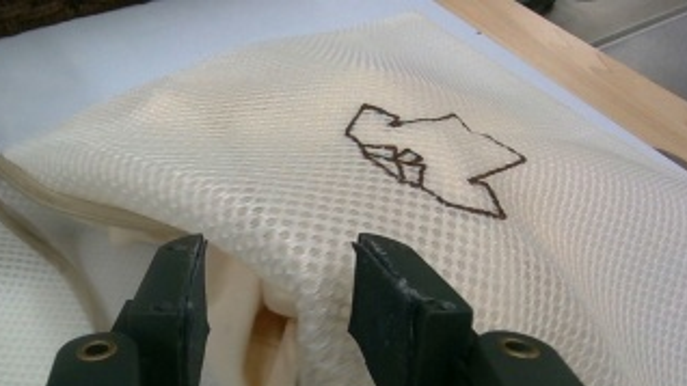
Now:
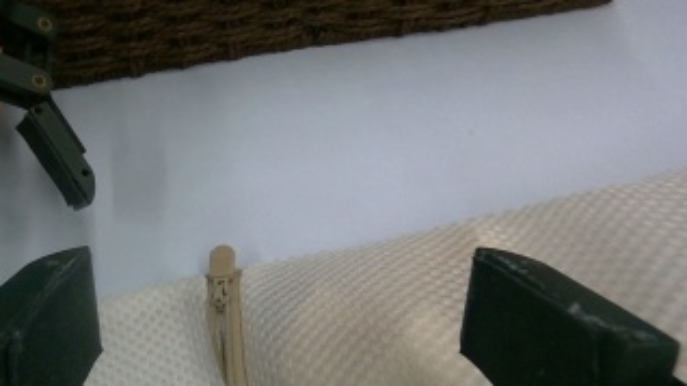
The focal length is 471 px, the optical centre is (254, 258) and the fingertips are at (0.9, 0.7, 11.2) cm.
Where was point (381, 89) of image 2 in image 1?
[133, 37]
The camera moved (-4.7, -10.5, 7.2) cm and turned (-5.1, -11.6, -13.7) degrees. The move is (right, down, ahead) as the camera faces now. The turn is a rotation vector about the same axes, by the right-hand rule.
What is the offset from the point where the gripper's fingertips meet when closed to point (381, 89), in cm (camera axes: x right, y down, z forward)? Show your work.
In image 1: (133, 37)
Lens distortion: small
Corrected for the turn = (133, 37) rotated by (5.1, 11.6, 13.7) degrees = (288, -23)
Parallax in y = -23 - 89 = -112 px
Pixels from centre = -23 - 258 = -281 px
Depth = (focal length × move down - pixels from centre × move ahead) / parallax = (471 × (-10.5) - (-281) × 7.2) / (-112) = (-4945.5 - (-2023.2)) / (-112) = -2922.3 / (-112) = 26.1 cm
Right of the camera = (x - centre x) × depth / focal length = (381 - 254) × 26.1 / 471 = 7.0 cm
Down from the camera = (y - centre y) × depth / focal length = (89 - 258) × 26.1 / 471 = -9.4 cm
Offset = (right, down, depth) - fingertips = (7.0, -9.4, 26.1) - (0.9, 0.7, 11.2) = (6.1, -10.1, 14.9) cm
Would the fingertips close on that exact spot? no
